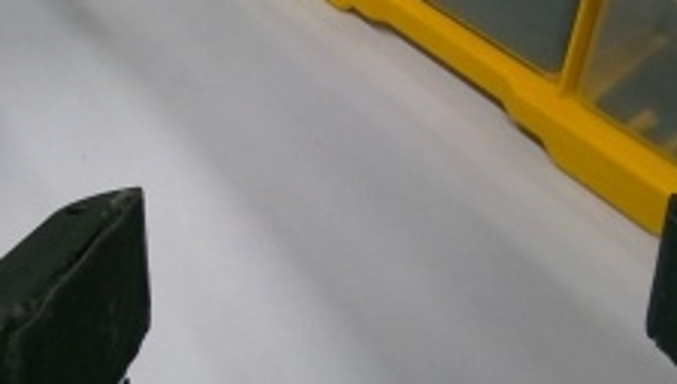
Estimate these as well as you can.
> What's the 3D distance the spot at (10, 303) to the spot at (252, 61)?
10.7 inches
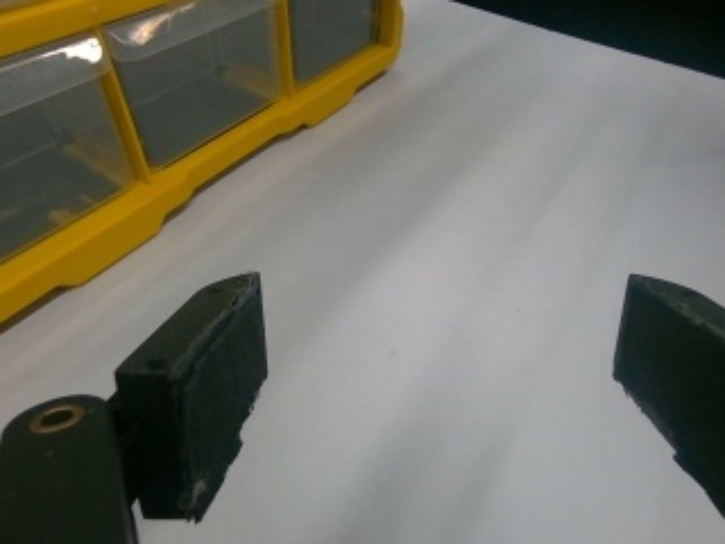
> What's the 3D distance the spot at (393, 268) to the spot at (384, 41)?
9.3 inches
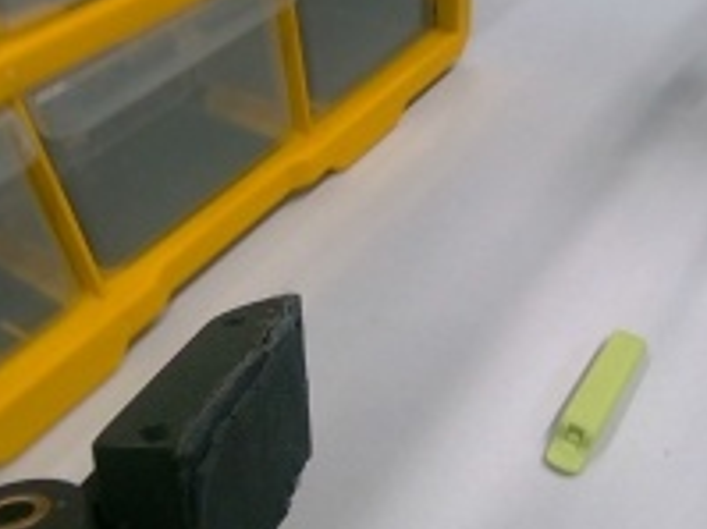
> What's the 3D distance the spot at (492, 505) to the spot at (676, 65)?
12.5 inches
